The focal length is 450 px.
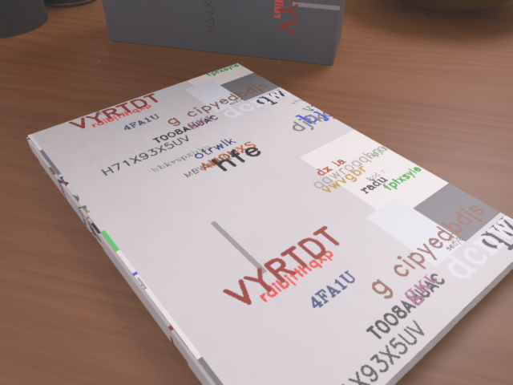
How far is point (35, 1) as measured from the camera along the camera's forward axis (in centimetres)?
36.6

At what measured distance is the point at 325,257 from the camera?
0.563 feet

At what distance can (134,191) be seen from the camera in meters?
0.201

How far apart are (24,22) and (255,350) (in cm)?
34.3

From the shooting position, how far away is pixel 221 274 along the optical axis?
6.51 inches

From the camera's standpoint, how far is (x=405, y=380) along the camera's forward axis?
0.480 ft

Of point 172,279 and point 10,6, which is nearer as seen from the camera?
point 172,279

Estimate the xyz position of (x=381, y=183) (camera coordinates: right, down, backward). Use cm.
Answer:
(5.7, -0.4, -20.6)

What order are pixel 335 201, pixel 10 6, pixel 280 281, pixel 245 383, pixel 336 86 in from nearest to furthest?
pixel 245 383
pixel 280 281
pixel 335 201
pixel 336 86
pixel 10 6

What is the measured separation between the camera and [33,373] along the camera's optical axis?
148 millimetres

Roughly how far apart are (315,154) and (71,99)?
0.538 ft

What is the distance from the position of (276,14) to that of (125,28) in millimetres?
120

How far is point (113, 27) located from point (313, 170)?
0.224m

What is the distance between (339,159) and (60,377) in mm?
149

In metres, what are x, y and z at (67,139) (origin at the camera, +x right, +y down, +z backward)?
(-0.098, -0.027, -0.231)

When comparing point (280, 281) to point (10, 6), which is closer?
point (280, 281)

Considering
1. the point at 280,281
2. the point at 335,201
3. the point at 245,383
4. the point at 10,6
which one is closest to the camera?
the point at 245,383

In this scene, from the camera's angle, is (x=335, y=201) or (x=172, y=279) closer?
(x=172, y=279)

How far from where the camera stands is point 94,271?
0.180 m

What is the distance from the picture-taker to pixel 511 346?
156mm

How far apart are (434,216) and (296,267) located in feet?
0.218

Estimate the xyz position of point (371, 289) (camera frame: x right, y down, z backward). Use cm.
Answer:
(4.1, 3.5, -16.1)

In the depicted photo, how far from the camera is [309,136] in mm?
234
